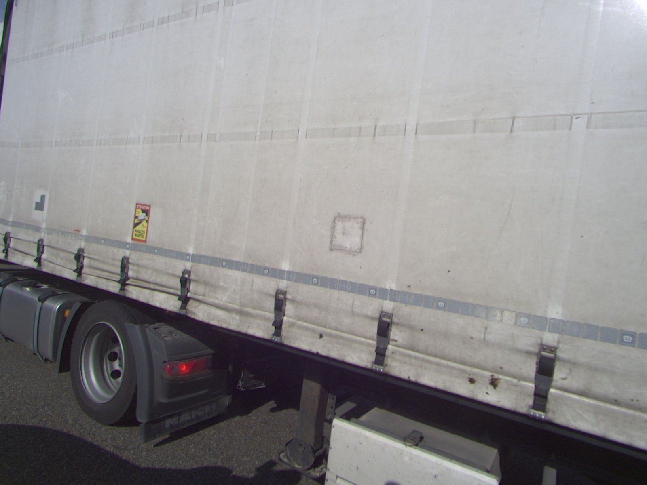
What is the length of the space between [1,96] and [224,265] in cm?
437

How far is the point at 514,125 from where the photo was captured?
1.62 metres

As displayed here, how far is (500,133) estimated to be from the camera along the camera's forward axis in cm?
153

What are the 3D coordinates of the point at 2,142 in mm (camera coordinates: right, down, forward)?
(-3225, -958, 4115)

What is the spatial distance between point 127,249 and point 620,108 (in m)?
2.91

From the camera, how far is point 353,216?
1980mm

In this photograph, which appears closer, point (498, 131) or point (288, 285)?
point (498, 131)

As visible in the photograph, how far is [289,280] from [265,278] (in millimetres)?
207

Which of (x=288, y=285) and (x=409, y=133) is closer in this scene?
(x=409, y=133)

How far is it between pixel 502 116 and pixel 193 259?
2154 millimetres

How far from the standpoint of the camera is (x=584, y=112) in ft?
4.38

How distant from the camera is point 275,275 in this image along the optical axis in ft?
6.90

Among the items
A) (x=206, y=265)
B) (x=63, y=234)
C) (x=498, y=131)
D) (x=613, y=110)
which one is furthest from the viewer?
(x=63, y=234)

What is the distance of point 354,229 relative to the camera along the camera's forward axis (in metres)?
1.97

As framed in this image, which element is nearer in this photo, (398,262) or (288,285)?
(398,262)

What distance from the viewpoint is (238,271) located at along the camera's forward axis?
2295 millimetres

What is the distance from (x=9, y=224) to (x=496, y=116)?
15.0 feet

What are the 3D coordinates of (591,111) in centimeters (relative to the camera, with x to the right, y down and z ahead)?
(90, -42, 133)

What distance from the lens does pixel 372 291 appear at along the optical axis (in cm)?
204

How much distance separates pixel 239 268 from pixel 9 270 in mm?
3686

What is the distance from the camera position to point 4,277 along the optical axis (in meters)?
4.32

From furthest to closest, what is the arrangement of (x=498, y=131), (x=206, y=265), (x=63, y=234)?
1. (x=63, y=234)
2. (x=206, y=265)
3. (x=498, y=131)

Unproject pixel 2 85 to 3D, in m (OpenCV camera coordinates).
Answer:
(-3.61, -1.70, 4.63)
